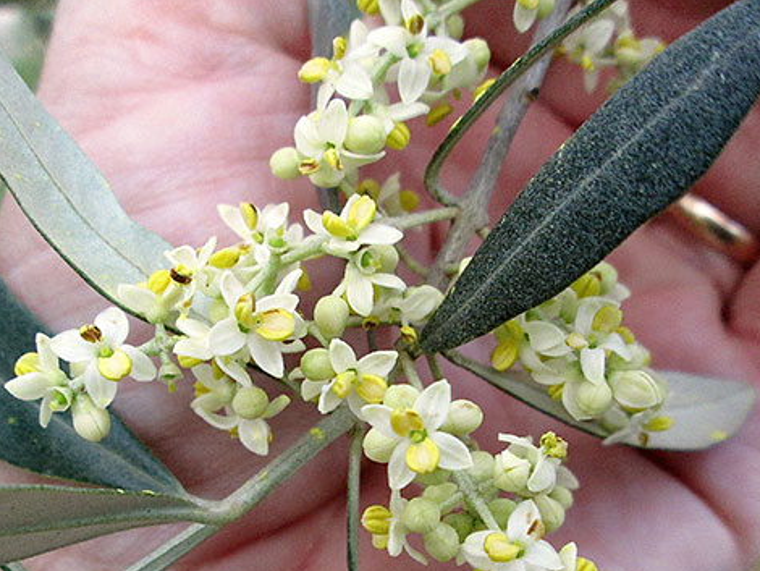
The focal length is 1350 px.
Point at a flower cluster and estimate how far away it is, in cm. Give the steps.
Pixel: (587, 358)
Edge pixels: (537, 306), (658, 431)
Size in the image = √((658 - 537)² + (431 - 306)²) = 174 px
Physical size ≈ 1.7 cm
Distance = focal length × physical size / size in the image = 1350 × 1.7 / 174 = 13.2 cm
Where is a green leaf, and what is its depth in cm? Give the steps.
Pixel: (683, 405)
Edge pixels: (447, 356), (744, 418)
Size in the image = √((744 - 447)² + (418 - 356)²) = 303 px
Physical size ≈ 3.7 cm
Distance = focal length × physical size / size in the image = 1350 × 3.7 / 303 = 16.5 cm
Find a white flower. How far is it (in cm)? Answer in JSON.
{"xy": [419, 435], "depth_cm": 11.8}
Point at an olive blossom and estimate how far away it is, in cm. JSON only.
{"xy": [104, 355], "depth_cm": 12.3}
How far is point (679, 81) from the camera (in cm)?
11.2
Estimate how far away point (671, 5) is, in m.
0.19
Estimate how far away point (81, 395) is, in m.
0.12
